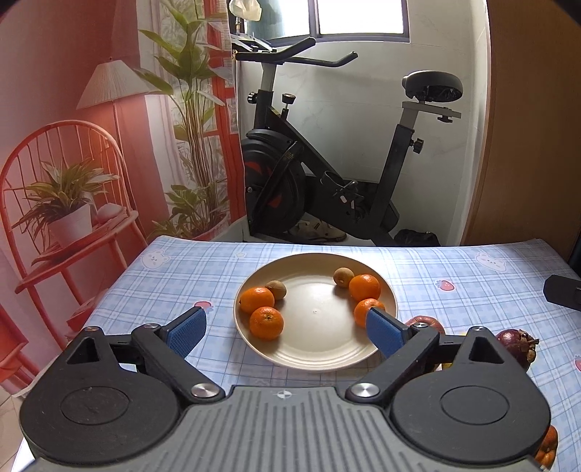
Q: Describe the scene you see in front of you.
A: A table with a patterned white and blue cloth holds a round, pale plate with several fruits on it, and more fruits lie to the right, partly hidden by the dark gripper. Behind the table there is a piece of exercise equipment against a pale wall under a window. To the left are a red chair with a potted plant on it, a lamp and a tall leafy plant by a pink wall.
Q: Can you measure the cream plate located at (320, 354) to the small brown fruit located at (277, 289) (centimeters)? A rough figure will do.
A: 10 cm.
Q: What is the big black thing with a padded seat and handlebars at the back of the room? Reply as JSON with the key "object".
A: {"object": "exercise bike"}
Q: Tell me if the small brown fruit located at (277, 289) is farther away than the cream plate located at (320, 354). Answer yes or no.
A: Yes.
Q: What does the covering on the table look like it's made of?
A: Fabric or similar sheet material
